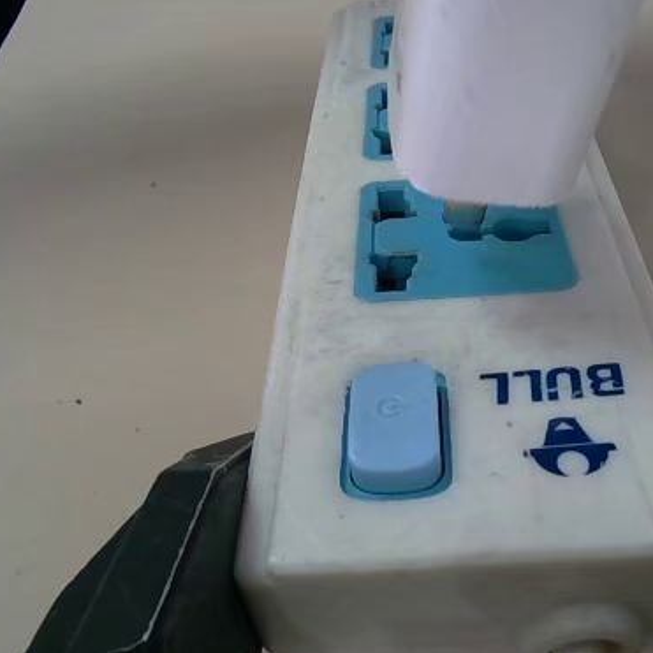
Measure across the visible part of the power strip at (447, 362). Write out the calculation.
True span ≈ 5.7 cm
Endpoints: (257, 437), (650, 282)
Span in the image = √((650 − 257)² + (437 − 282)²) = 422 px
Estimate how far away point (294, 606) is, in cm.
7.4
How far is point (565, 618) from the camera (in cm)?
7.5
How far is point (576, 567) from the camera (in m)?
0.070
